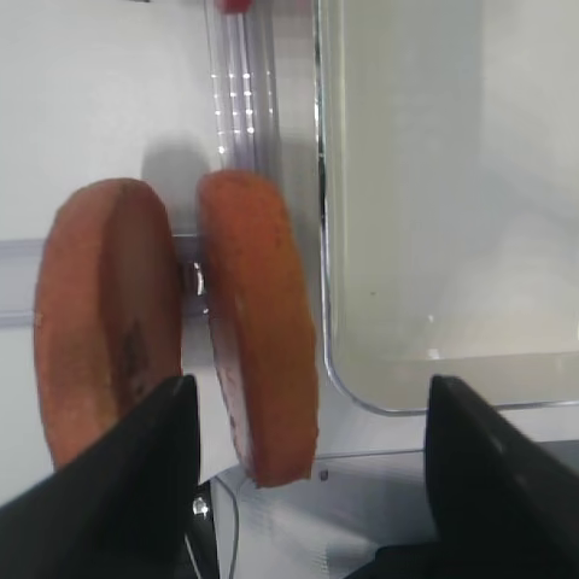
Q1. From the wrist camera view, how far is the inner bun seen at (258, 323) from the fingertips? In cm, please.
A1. ~2.3 centimetres

